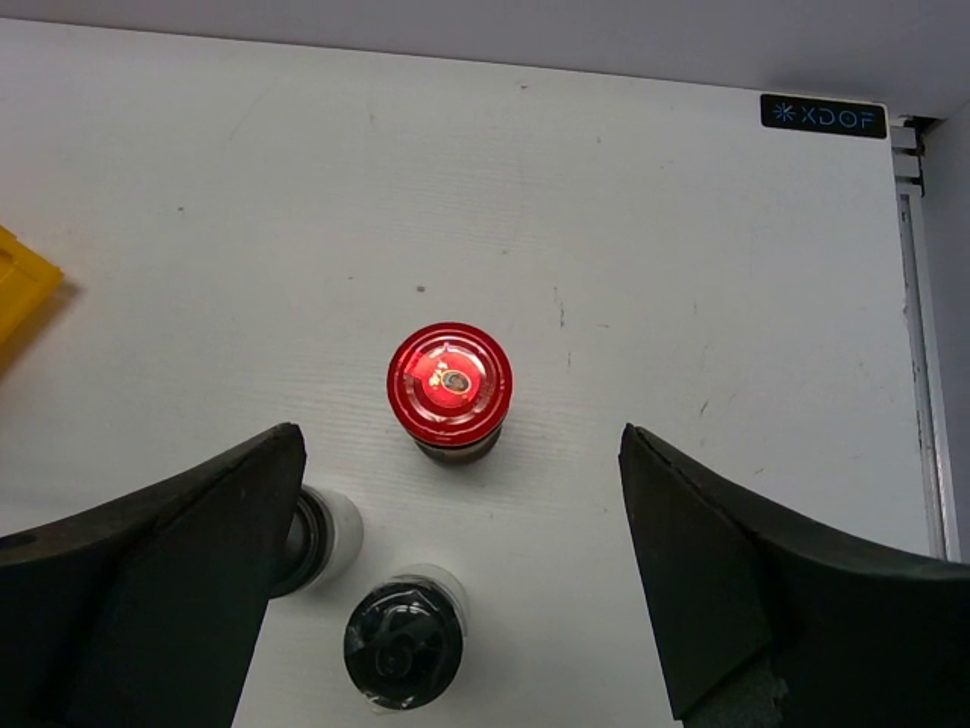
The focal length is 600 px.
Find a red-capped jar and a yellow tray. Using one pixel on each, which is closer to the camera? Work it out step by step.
Red-capped jar: at (449, 372), depth ~ 31.1 cm
Yellow tray: at (28, 276), depth ~ 42.0 cm
Depths: 31.1 < 42.0
Closer to the camera: red-capped jar
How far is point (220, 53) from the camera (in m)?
0.514
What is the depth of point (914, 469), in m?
0.437
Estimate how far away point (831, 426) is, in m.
0.444
